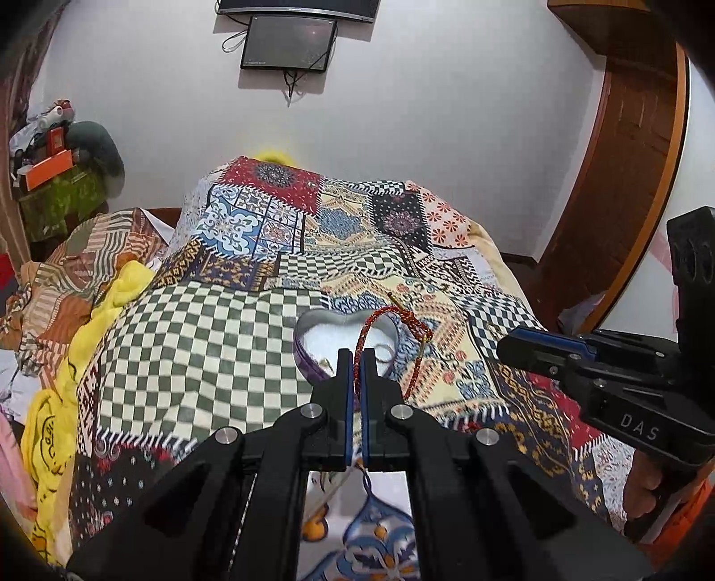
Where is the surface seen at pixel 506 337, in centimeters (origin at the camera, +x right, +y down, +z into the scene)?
(8.5, 2.8, 14.0)

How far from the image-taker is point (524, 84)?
1101 millimetres

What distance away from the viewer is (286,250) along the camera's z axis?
48.0 centimetres

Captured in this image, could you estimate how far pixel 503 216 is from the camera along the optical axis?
1741 mm

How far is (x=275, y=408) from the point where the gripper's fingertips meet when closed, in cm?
13.1

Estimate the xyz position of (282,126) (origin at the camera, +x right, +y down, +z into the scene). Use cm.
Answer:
(-37.2, -79.2, 114.8)

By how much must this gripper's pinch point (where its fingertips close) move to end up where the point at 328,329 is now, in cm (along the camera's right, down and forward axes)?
(-3.0, 0.7, 14.3)

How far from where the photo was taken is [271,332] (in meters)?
0.269

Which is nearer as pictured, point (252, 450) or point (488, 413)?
point (252, 450)

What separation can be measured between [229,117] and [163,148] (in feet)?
1.320

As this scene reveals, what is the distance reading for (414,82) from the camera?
1.095m

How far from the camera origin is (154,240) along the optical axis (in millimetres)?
699

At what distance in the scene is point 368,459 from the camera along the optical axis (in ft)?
0.217

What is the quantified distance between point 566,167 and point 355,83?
1.686 meters

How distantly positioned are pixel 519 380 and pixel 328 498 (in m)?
0.264

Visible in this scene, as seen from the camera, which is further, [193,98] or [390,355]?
[193,98]

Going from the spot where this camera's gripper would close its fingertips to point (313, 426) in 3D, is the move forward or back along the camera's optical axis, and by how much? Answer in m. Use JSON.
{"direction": "back", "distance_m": 0.057}

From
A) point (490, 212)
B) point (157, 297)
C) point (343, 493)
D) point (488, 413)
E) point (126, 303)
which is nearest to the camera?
point (343, 493)

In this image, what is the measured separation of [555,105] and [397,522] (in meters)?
2.193

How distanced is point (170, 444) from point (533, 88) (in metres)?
2.096

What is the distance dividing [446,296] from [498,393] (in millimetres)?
151

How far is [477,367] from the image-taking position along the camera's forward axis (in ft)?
0.882

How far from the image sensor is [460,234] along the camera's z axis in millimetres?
694

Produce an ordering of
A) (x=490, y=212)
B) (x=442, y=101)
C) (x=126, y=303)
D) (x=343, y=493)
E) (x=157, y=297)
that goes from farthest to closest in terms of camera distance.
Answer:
(x=490, y=212) > (x=442, y=101) > (x=126, y=303) > (x=157, y=297) > (x=343, y=493)

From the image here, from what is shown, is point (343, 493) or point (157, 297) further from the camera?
point (157, 297)

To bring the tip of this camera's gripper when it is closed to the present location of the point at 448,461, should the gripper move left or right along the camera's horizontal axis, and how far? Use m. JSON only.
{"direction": "right", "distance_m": 0.023}

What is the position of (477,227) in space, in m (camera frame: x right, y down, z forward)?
(0.341, -0.174, 0.722)
